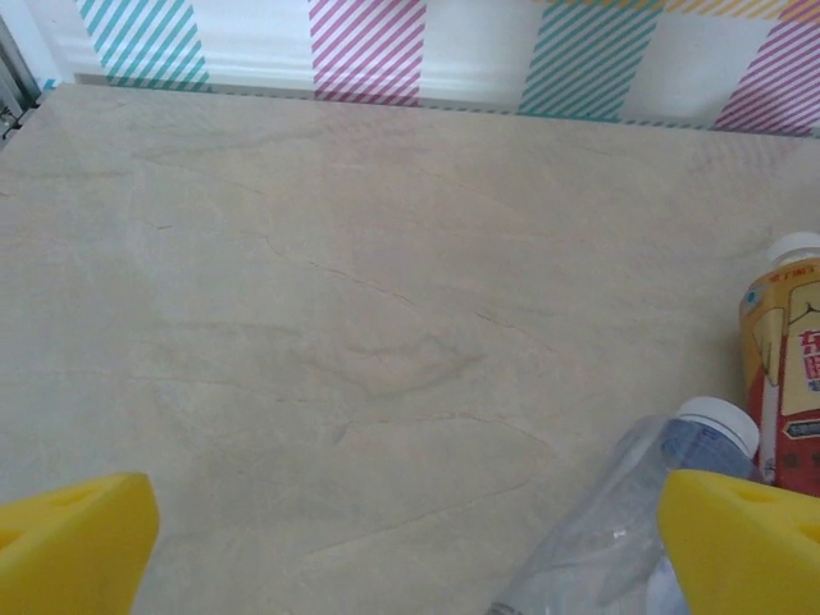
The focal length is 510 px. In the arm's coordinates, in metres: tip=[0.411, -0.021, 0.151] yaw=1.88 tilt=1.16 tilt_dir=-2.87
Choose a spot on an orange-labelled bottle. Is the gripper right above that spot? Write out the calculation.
Orange-labelled bottle: pixel (788, 372)
Going straight down, the gripper lands: below the image
Offset right in the image ≈ 0.171 m
Offset up in the image ≈ 0.083 m
Image right, in the arm's axes = (cos(yaw), sin(yaw)) = (cos(1.88), sin(1.88)) = (-0.304, 0.953)
Image up, in the arm's axes = (-sin(yaw), cos(yaw)) = (-0.953, -0.304)
Move = offset right · image right + offset up · image up = 0.171 · (-0.304, 0.953) + 0.083 · (-0.953, -0.304) = (-0.131, 0.138) m
Goal = tip + move = (0.411, -0.021) + (-0.131, 0.138) = (0.280, 0.117) m
Length of the move = √((-0.131)² + 0.138²) = 0.190 m
Lined up (within 0.02 m)? 0.190 ≥ 0.02, so no
